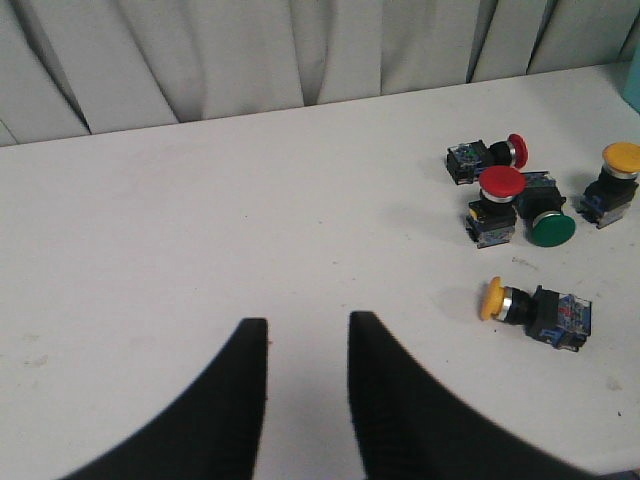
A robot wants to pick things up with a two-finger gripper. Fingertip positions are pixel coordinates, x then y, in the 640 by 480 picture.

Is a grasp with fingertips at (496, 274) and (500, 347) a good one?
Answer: Yes

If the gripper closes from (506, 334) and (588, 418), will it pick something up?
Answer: No

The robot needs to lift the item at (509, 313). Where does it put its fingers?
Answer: [[473, 308], [591, 344]]

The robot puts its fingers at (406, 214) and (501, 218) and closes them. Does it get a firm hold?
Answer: No

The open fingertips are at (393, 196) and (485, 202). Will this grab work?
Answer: No

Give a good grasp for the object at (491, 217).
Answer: [[462, 196], [529, 212]]

